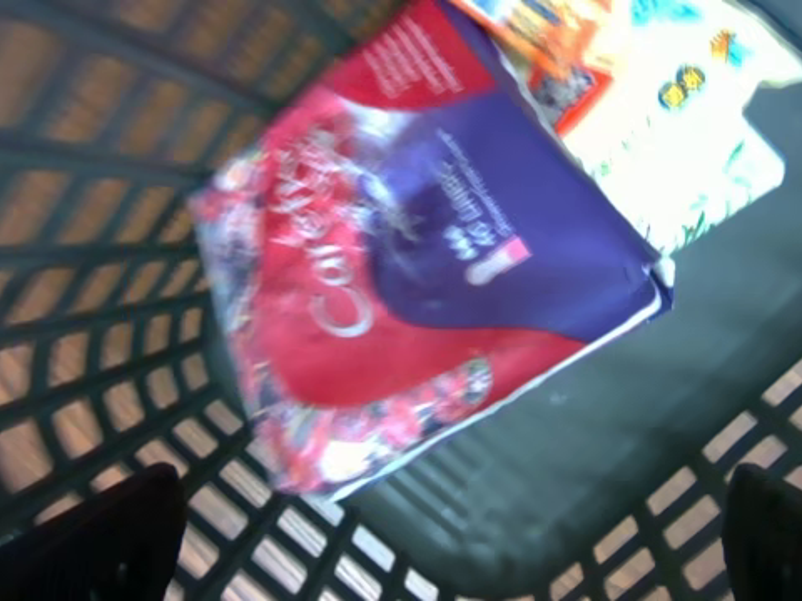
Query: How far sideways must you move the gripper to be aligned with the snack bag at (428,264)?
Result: 3 millimeters left
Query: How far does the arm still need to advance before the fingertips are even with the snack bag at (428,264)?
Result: 71 millimeters
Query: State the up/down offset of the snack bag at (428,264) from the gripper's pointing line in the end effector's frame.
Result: 14 millimeters up
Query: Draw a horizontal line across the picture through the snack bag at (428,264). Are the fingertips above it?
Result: no
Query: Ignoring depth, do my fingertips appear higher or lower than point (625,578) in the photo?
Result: higher
